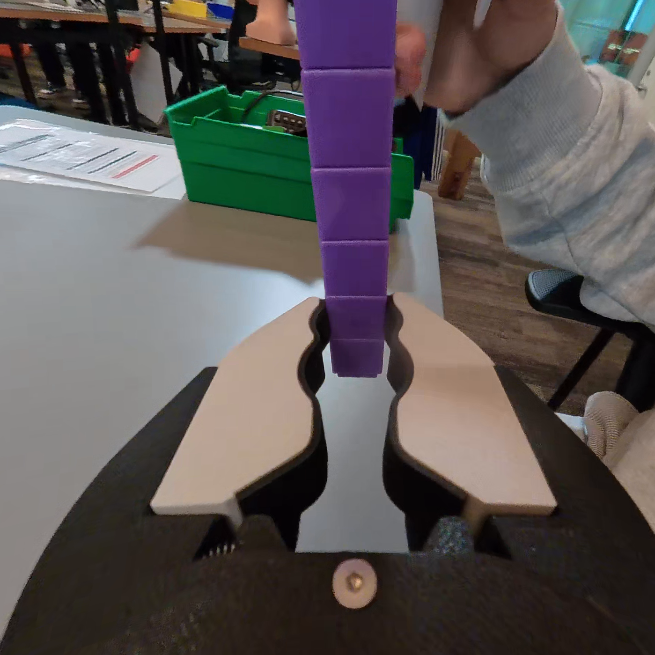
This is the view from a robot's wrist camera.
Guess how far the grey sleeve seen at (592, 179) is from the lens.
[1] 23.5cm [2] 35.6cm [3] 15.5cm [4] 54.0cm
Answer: 1
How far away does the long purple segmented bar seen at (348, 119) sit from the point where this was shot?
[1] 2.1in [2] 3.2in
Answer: 2
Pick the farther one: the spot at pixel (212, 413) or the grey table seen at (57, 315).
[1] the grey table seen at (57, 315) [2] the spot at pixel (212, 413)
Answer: 1
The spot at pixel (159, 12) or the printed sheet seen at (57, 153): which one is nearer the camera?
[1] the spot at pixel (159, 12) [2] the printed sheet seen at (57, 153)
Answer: 2
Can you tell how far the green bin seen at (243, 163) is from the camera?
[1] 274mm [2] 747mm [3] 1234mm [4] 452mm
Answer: 4
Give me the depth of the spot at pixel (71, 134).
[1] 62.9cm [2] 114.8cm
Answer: 1
